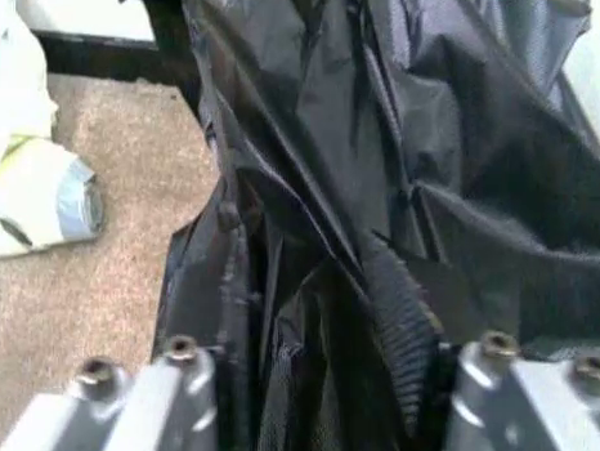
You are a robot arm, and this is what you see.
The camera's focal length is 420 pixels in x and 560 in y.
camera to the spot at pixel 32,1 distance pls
54.1 centimeters
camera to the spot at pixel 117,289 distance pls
43.7 centimeters
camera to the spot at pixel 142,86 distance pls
57.9 centimeters
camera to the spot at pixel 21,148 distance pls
45.5 centimeters
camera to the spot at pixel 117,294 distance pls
43.4 centimeters
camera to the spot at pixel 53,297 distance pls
43.3 centimeters
